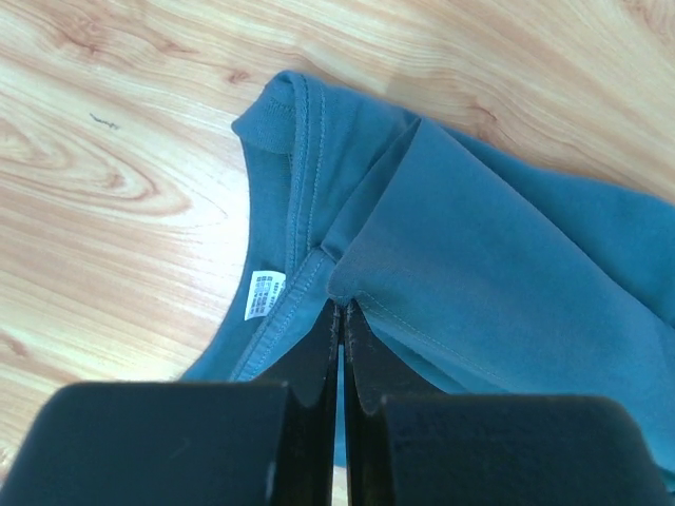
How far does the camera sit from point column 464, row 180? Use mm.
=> 164 millimeters
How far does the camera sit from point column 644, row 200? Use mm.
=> 185 millimeters
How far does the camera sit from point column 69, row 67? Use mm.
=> 182 millimeters
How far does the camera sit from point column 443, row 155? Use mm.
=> 163 millimeters
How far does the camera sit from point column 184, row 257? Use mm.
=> 209 millimeters
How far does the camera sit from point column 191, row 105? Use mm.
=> 187 millimeters
